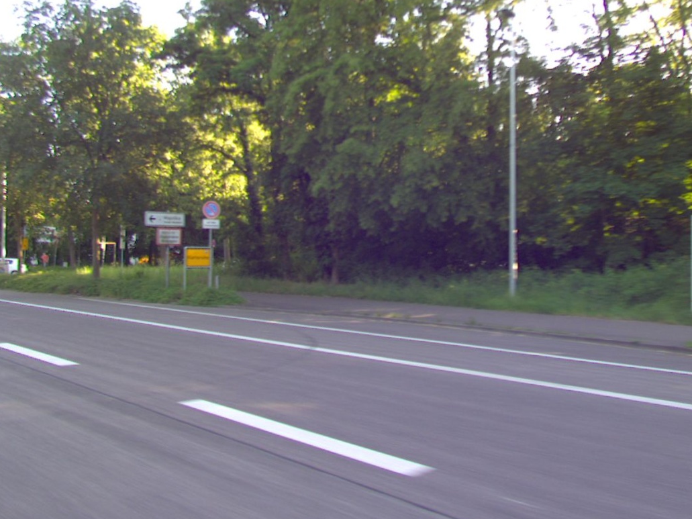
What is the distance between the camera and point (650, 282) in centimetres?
1730

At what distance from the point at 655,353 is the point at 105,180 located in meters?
19.2

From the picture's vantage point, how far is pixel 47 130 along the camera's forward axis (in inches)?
990

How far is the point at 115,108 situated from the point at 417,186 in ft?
48.2

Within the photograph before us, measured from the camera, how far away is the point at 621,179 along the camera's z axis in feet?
65.7

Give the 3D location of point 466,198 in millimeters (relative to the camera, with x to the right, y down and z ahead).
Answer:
(3976, -1949, 21806)

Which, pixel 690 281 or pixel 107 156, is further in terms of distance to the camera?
pixel 107 156

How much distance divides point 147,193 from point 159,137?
2615mm

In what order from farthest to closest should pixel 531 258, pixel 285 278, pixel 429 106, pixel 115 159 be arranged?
pixel 285 278 > pixel 115 159 > pixel 531 258 > pixel 429 106

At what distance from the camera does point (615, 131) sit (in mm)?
20833

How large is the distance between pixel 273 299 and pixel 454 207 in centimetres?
756

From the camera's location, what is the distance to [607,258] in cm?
2351

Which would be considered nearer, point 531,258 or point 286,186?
point 531,258

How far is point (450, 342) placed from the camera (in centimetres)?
1290

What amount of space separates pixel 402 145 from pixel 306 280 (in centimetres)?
1158

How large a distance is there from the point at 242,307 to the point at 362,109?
7.33 m

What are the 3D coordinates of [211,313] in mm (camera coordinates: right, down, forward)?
(-3956, 1528, 19953)

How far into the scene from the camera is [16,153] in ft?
84.5

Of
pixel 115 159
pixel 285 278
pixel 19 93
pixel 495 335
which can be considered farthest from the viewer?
pixel 285 278

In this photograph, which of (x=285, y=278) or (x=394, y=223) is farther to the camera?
(x=285, y=278)

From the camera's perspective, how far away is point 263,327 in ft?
50.3

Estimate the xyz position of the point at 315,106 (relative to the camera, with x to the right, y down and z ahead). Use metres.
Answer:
(-1.01, -5.07, 22.70)

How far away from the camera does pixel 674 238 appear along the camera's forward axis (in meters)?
22.4
